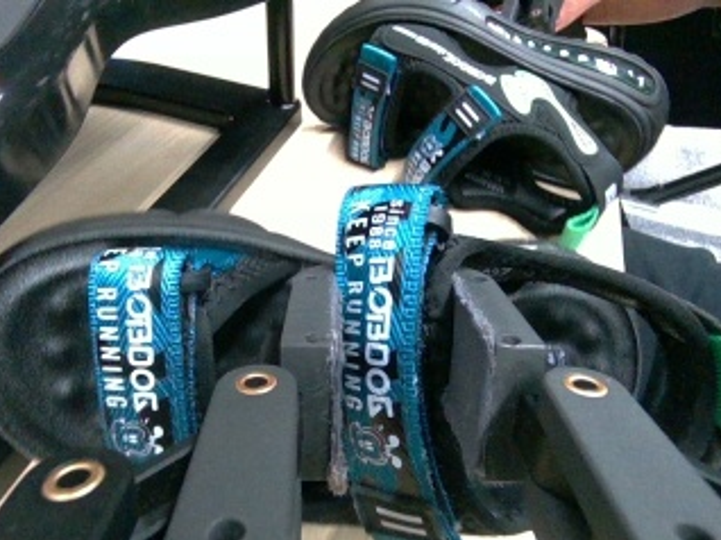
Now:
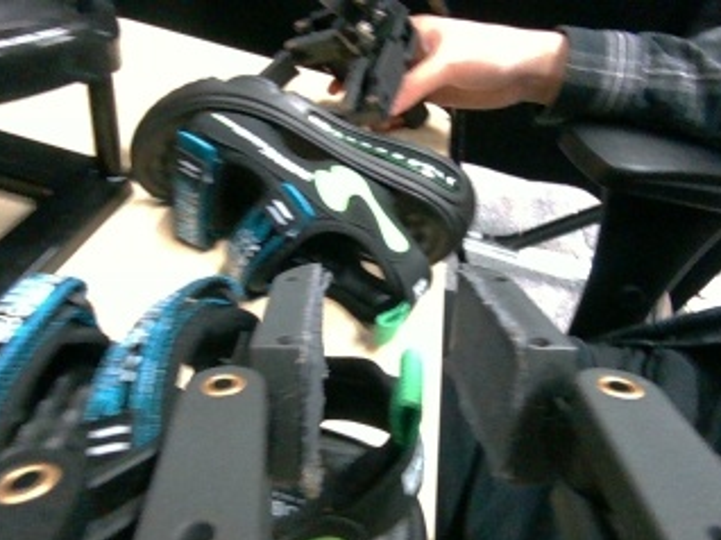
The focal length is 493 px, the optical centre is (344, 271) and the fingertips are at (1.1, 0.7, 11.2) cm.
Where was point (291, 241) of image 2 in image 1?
[475, 145]
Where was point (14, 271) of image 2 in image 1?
[219, 184]
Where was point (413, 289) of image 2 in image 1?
[604, 193]
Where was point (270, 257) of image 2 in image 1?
[453, 162]
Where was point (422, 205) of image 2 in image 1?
[610, 108]
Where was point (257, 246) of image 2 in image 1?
[441, 151]
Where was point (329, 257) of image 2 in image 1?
[500, 174]
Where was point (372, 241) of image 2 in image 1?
[561, 143]
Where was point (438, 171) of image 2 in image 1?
[628, 70]
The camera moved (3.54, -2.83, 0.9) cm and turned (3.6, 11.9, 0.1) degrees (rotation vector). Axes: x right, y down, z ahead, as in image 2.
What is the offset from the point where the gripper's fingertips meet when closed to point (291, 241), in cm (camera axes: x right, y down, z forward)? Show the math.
Same point in image 1: (475, 145)
Lens distortion: small
Without the rotation = (475, 145) rotated by (-3.6, -11.9, -0.1) degrees = (368, 181)
Parallax in x = 368 - 291 = 77 px
Pixels from centre = 368 - 344 = 24 px
Depth = (focal length × move right - pixels from centre × move ahead) / parallax = (493 × 3.54 - 24 × 0.9) / 77 = (1745.22 - 21.6) / 77 = 1723.62 / 77 = 22.4 cm
Right of the camera = (x - centre x) × depth / focal length = (291 - 344) × 22.4 / 493 = -2.4 cm
Down from the camera = (y - centre y) × depth / focal length = (241 - 271) × 22.4 / 493 = -1.4 cm
Offset = (right, down, depth) - fingertips = (-2.4, -1.4, 22.4) - (1.1, 0.7, 11.2) = (-3.5, -2.1, 11.2) cm
Between the fingers? no
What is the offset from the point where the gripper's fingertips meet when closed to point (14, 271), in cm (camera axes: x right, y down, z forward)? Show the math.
Same point in image 1: (219, 184)
Lens distortion: small
Without the rotation = (219, 184) rotated by (-3.6, -11.9, -0.1) degrees = (104, 210)
Parallax in x = 104 - 14 = 90 px
Pixels from centre = 104 - 344 = -240 px
Depth = (focal length × move right - pixels from centre × move ahead) / parallax = (493 × 3.54 - (-240) × 0.9) / 90 = (1745.22 - (-216)) / 90 = 1961.22 / 90 = 21.8 cm
Right of the camera = (x - centre x) × depth / focal length = (14 - 344) × 21.8 / 493 = -14.6 cm
Down from the camera = (y - centre y) × depth / focal length = (271 - 271) × 21.8 / 493 = 0.0 cm
Offset = (right, down, depth) - fingertips = (-14.6, 0.0, 21.8) - (1.1, 0.7, 11.2) = (-15.7, -0.7, 10.6) cm
Between the fingers? no
